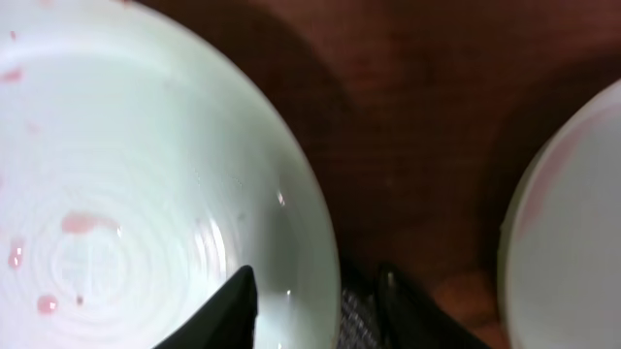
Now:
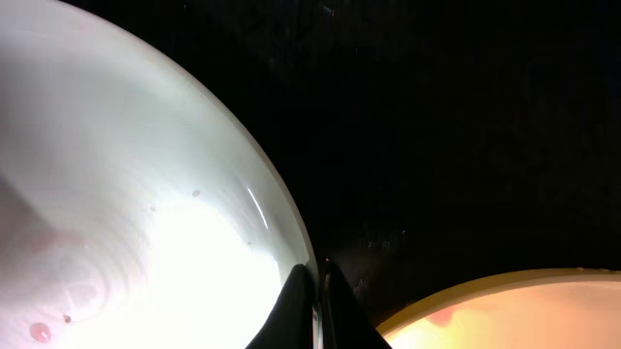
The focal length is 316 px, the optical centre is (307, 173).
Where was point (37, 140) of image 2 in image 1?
out of view
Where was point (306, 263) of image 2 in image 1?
on the gripper
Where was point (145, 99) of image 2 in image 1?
out of view
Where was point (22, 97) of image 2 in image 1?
out of view
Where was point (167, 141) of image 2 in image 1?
out of view
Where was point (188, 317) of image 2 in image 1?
out of view
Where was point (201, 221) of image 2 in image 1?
out of view
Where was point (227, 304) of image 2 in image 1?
out of view
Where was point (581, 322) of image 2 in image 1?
out of view
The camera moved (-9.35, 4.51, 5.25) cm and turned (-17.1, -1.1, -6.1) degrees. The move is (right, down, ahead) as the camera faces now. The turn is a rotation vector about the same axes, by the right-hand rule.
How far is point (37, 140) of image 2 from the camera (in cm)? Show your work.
Same point in image 1: out of view, so can't triangulate
Depth: about 10.4 cm
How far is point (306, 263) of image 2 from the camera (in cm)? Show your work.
Same point in image 1: it moves with the camera, so can't triangulate
Depth: about 9.9 cm
